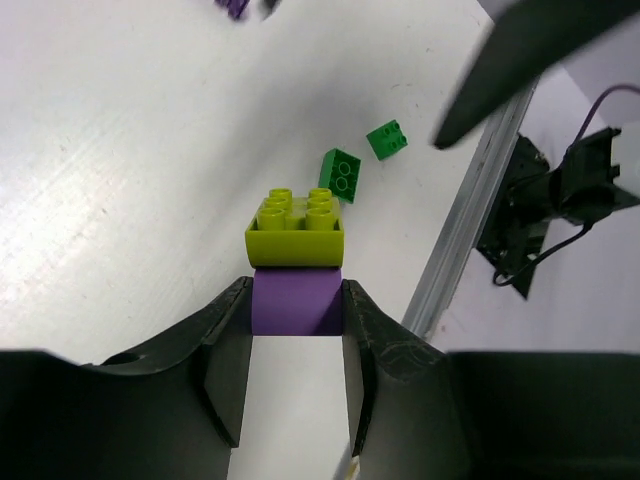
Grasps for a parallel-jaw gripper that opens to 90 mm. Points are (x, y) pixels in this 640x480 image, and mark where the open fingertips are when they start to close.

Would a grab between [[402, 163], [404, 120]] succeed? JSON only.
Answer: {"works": false, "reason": "slips"}

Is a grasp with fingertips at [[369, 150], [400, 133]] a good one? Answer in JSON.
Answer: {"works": true}

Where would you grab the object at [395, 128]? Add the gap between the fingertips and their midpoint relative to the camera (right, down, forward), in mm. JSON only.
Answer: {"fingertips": [[382, 164], [385, 120]], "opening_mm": 53, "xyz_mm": [79, -112, 431]}

